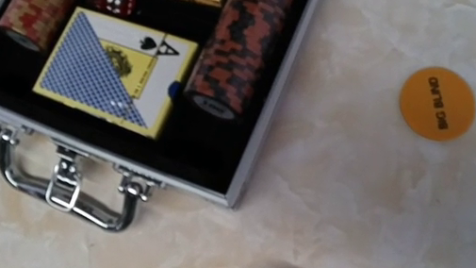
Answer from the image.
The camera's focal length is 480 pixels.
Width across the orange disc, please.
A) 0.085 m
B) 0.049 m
B) 0.049 m
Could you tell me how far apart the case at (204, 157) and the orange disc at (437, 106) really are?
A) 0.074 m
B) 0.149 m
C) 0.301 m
B) 0.149 m
